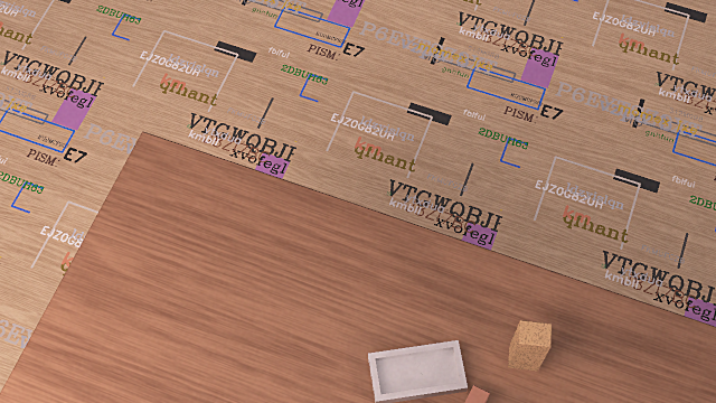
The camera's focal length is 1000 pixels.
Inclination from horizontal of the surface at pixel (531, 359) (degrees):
90
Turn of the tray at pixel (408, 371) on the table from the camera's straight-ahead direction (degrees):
82
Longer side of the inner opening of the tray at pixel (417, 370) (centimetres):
7.9
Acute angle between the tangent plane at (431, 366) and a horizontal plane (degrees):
0
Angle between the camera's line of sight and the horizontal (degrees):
64
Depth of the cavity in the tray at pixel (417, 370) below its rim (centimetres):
0.8
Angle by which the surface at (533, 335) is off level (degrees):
0
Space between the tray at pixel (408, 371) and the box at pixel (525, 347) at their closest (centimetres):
4.6
